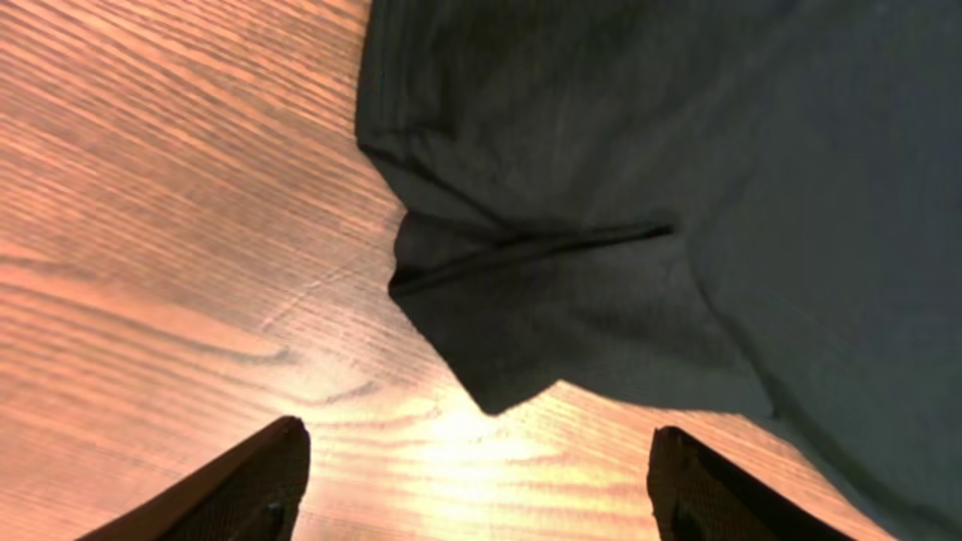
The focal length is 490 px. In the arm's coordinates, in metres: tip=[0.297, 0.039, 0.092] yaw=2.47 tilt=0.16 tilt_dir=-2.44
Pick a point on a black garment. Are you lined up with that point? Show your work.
Black garment: pixel (669, 164)
Going straight down, the gripper lands at: (472, 284)
Offset right in the image ≈ 0.074 m
Offset up in the image ≈ 0.046 m
Image right, in the arm's axes = (cos(yaw), sin(yaw)) = (cos(2.47), sin(2.47)) = (-0.783, 0.622)
Image up, in the arm's axes = (-sin(yaw), cos(yaw)) = (-0.622, -0.783)
Move = offset right · image right + offset up · image up = 0.074 · (-0.783, 0.622) + 0.046 · (-0.622, -0.783) = (-0.087, 0.010) m
Goal = tip + move = (0.297, 0.039) + (-0.087, 0.010) = (0.210, 0.049) m
Length of the move = √((-0.087)² + 0.010²) = 0.088 m
Lined up (within 0.02 m)? 0.088 ≥ 0.02, so no
